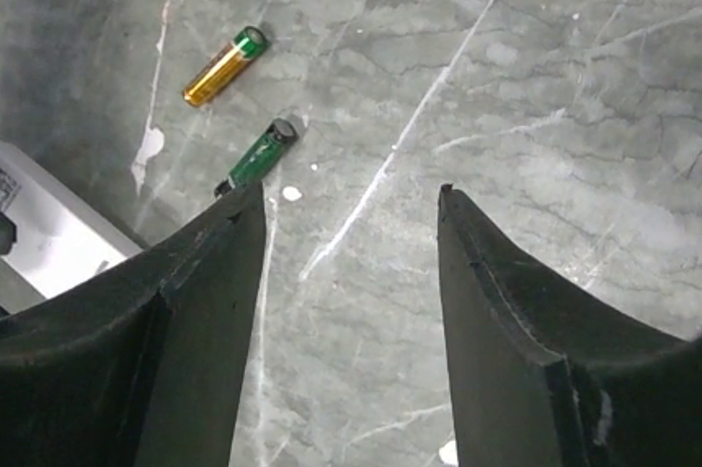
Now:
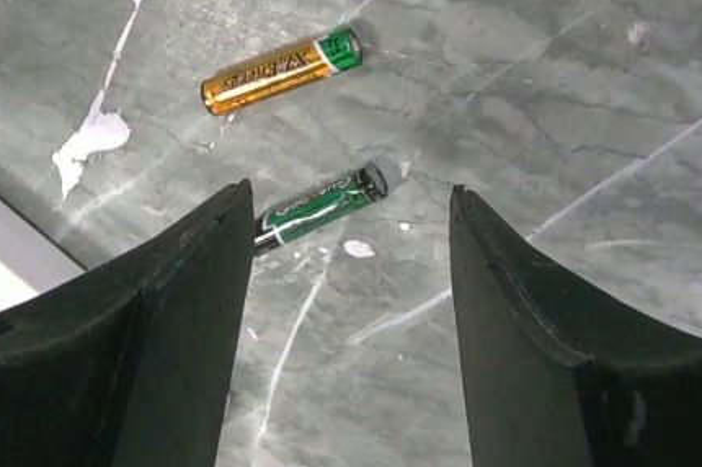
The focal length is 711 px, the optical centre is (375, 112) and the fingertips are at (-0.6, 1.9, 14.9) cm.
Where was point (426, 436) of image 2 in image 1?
[368, 366]
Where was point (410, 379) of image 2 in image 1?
[345, 307]
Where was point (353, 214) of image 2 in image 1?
[281, 164]
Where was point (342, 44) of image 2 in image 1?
[246, 39]
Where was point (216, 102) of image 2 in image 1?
[190, 94]
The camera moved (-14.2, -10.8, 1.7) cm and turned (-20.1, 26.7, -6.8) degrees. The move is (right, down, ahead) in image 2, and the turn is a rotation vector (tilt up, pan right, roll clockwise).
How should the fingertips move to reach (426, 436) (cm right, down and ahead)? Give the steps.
In image 1: (368, 366)
Lens distortion: small
With the camera's turn undone = (368, 366) rotated by (20.1, -26.7, 6.8) degrees = (0, 94)
Disparity in x = 0 − 426 = -426 px
Pixels from centre = 0 − 375 = -375 px
Depth = (focal length × move right − pixels from centre × move ahead) ÷ disparity = (711 × (-14.2) − (-375) × 1.7) ÷ (-426) = (-10096.2 − (-637.5)) ÷ (-426) = -9458.7 ÷ (-426) = 22.2 cm
Right of the camera = (x − centre x) × depth ÷ focal length = (426 − 375) × 22.2 ÷ 711 = 1.6 cm
Down from the camera = (y − centre y) × depth ÷ focal length = (436 − 112) × 22.2 ÷ 711 = 10.1 cm
Offset = (right, down, depth) − fingertips = (1.6, 10.1, 22.2) − (-0.6, 1.9, 14.9) = (2.2, 8.2, 7.3) cm
Would the fingertips close on that exact spot? no
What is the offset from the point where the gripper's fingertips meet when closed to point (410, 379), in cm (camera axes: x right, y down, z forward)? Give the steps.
In image 1: (345, 307)
Lens distortion: small
With the camera's turn undone = (345, 307) rotated by (20.1, -26.7, 6.8) degrees = (-27, 31)
Disparity in x = -27 − 410 = -437 px
Pixels from centre = -27 − 375 = -402 px
Depth = (focal length × move right − pixels from centre × move ahead) ÷ disparity = (711 × (-14.2) − (-402) × 1.7) ÷ (-437) = (-10096.2 − (-683.4)) ÷ (-437) = -9412.8 ÷ (-437) = 21.5 cm
Right of the camera = (x − centre x) × depth ÷ focal length = (410 − 375) × 21.5 ÷ 711 = 1.1 cm
Down from the camera = (y − centre y) × depth ÷ focal length = (379 − 112) × 21.5 ÷ 711 = 8.1 cm
Offset = (right, down, depth) − fingertips = (1.1, 8.1, 21.5) − (-0.6, 1.9, 14.9) = (1.7, 6.2, 6.6) cm
Would the fingertips close on that exact spot? no
